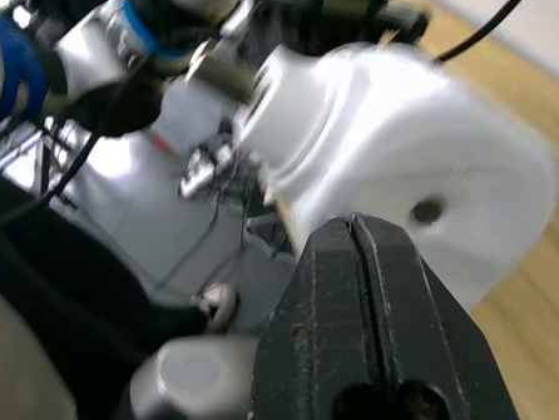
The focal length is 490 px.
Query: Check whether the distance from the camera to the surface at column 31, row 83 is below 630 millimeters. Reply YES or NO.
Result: YES
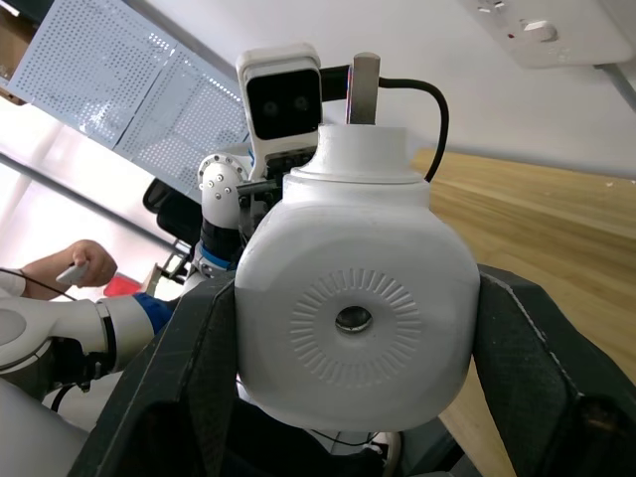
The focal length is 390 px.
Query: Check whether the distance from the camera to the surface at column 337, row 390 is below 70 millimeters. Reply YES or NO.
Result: NO
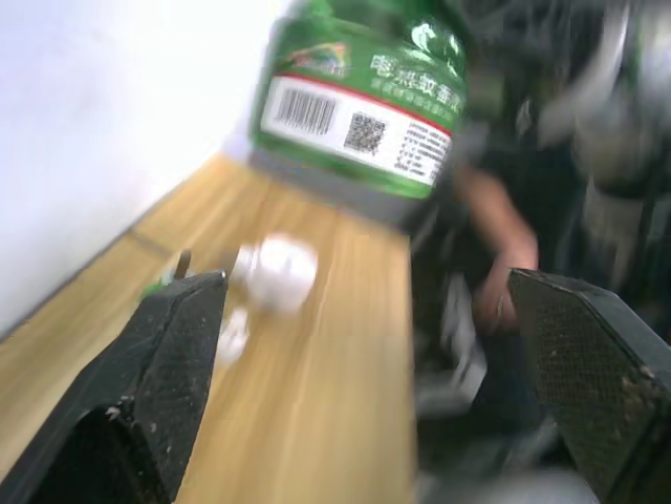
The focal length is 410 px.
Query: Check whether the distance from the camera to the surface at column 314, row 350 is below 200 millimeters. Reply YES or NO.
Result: NO
